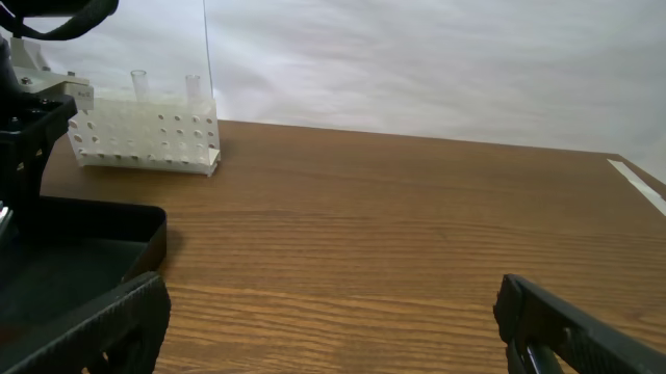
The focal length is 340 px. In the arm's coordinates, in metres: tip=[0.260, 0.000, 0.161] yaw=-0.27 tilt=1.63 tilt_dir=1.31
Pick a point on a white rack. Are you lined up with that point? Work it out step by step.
White rack: at (144, 135)
Spot straight below the gripper: below the picture
Gap right in the picture: about -0.258 m
Gap up in the picture: about 0.321 m
Picture right, in the arm's axes = (cos(yaw), sin(yaw)) = (cos(-0.27), sin(-0.27)) = (0.964, -0.267)
Picture up, in the arm's axes = (-sin(yaw), cos(yaw)) = (0.267, 0.964)
Move = gap right * picture right + gap up * picture up = -0.258 * (0.964, -0.267) + 0.321 * (0.267, 0.964) = (-0.163, 0.378) m
Target = tip + move = (0.260, 0.000) + (-0.163, 0.378) = (0.097, 0.378) m
Length of the move = sqrt((-0.163)^2 + 0.378^2) = 0.412 m
Lined up (within 0.02 m)? 0.412 >= 0.02, so no
